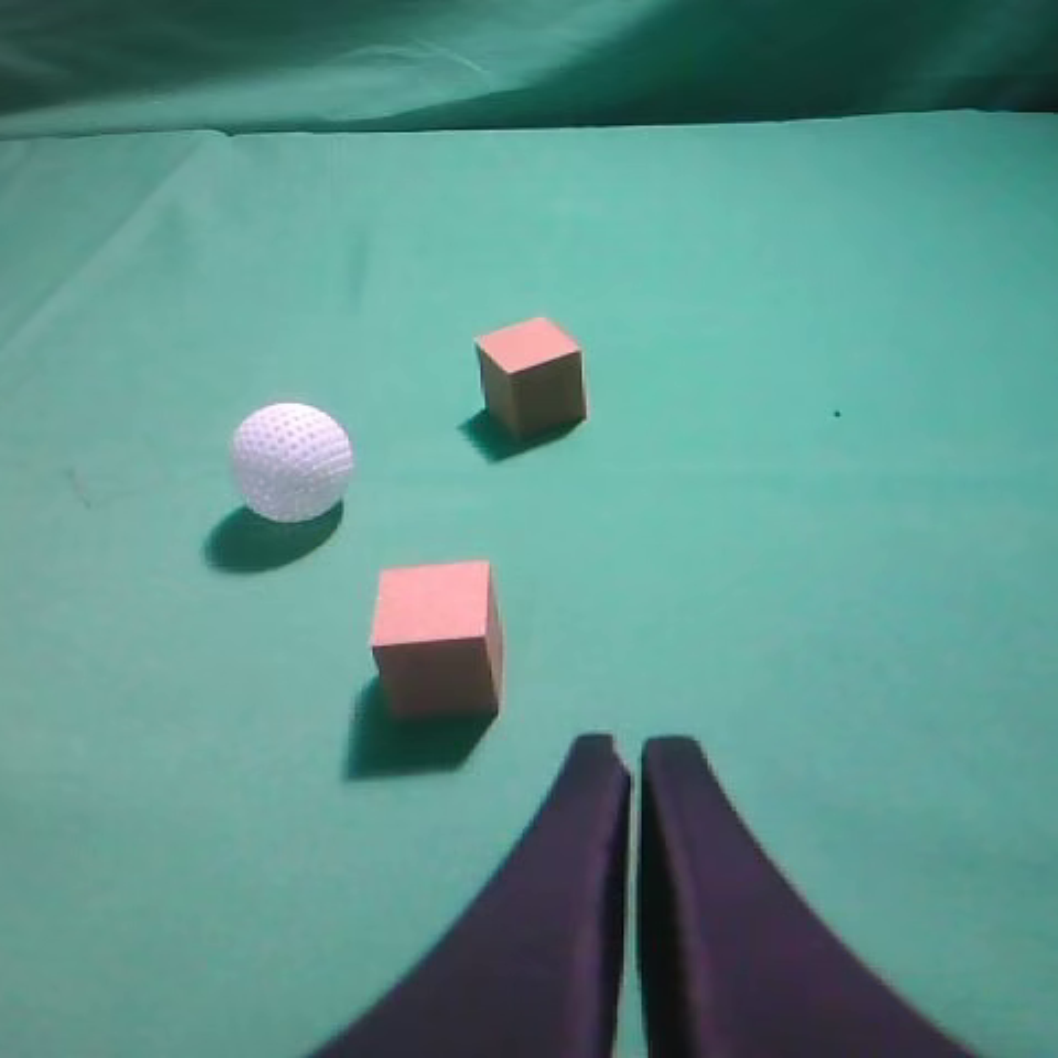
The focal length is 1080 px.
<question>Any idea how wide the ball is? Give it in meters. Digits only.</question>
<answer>0.038</answer>
